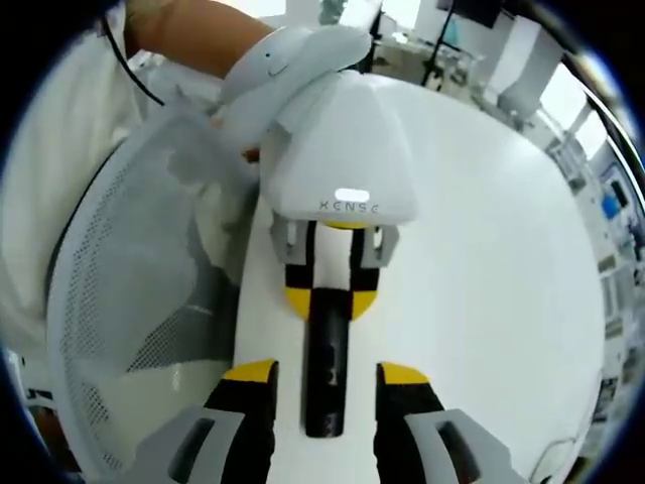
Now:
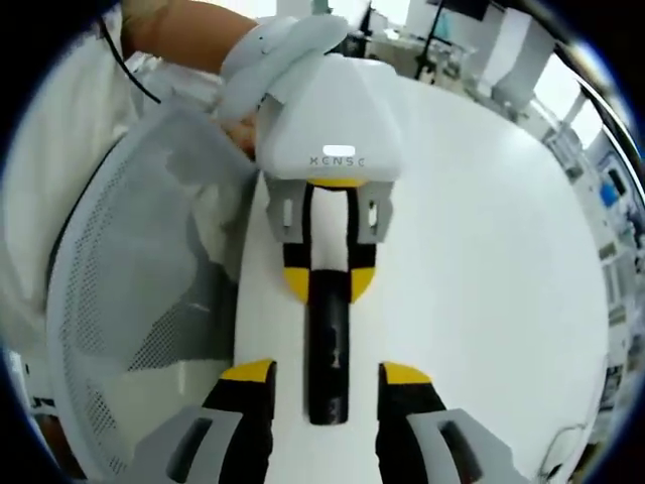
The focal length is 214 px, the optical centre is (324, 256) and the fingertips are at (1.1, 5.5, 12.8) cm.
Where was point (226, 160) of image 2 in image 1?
[228, 166]
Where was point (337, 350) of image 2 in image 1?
[334, 368]
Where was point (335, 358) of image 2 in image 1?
[332, 376]
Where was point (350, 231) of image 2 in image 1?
[353, 253]
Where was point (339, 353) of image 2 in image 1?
[336, 371]
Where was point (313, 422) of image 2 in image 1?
[309, 435]
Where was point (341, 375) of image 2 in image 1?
[339, 390]
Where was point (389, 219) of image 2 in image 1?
[395, 245]
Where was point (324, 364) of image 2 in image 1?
[321, 380]
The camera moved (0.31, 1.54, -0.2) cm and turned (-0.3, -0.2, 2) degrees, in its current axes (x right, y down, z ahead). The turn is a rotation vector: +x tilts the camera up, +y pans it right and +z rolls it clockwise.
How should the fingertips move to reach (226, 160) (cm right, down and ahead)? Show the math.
In image 1: (228, 166)
Lens distortion: too large to triangulate
Depth ≈ 23.1 cm
Right of the camera ≈ -12.5 cm
Down from the camera ≈ -12.2 cm
From the fingertips = (right, down, depth) − fingertips = (-12.5, -12.2, 23.1) − (1.1, 5.5, 12.8) = (-13.6, -17.7, 10.3) cm
Would closing now pinch that exact spot? no
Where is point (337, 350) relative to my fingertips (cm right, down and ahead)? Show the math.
In image 1: (334, 368)
Lens distortion: too large to triangulate
Depth ≈ 18.6 cm
Right of the camera ≈ 1.2 cm
Down from the camera ≈ 8.7 cm
From the fingertips = (right, down, depth) − fingertips = (1.2, 8.7, 18.6) − (1.1, 5.5, 12.8) = (0.1, 3.2, 5.8) cm
Would closing now pinch that exact spot? no
